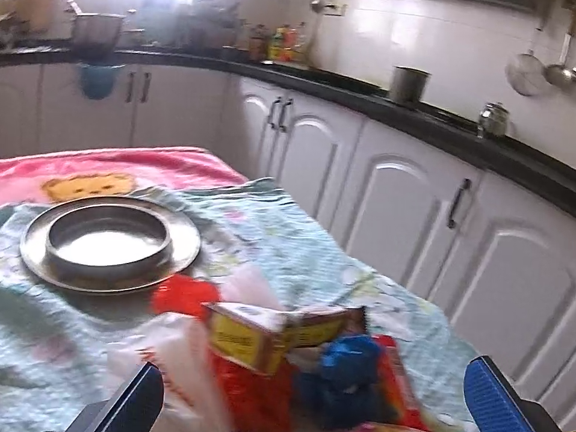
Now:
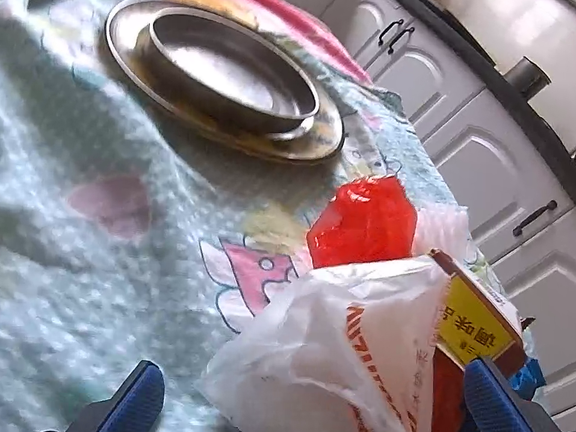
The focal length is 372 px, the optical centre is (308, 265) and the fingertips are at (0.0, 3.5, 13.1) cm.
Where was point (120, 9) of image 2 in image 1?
[27, 231]
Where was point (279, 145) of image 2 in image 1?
[148, 278]
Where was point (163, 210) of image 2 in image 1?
[76, 345]
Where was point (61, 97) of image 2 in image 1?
[9, 305]
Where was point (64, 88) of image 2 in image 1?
[8, 299]
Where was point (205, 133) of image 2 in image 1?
[94, 293]
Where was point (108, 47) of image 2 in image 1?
[25, 264]
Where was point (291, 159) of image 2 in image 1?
[153, 284]
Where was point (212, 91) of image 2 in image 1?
[92, 266]
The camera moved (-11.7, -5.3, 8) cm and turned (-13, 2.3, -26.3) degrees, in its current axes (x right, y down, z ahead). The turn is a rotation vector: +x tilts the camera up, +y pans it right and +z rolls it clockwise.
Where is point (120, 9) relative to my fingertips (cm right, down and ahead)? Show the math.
Same point in image 1: (27, 231)
Lens distortion: too large to triangulate
Depth by eye ≈ 18.5 cm
Right of the camera ≈ -13.0 cm
Down from the camera ≈ -17.7 cm
Offset = (right, down, depth) - fingertips = (-13.0, -17.7, 18.5) - (0.0, 3.5, 13.1) = (-13.0, -21.2, 5.4) cm
Between the fingers? no
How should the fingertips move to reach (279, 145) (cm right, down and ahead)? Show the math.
Same point in image 1: (148, 278)
Lens distortion: too large to triangulate
Depth by eye ≈ 21.5 cm
Right of the camera ≈ -1.8 cm
Down from the camera ≈ -7.2 cm
Offset = (right, down, depth) - fingertips = (-1.8, -7.2, 21.5) - (0.0, 3.5, 13.1) = (-1.8, -10.7, 8.4) cm
Between the fingers? no
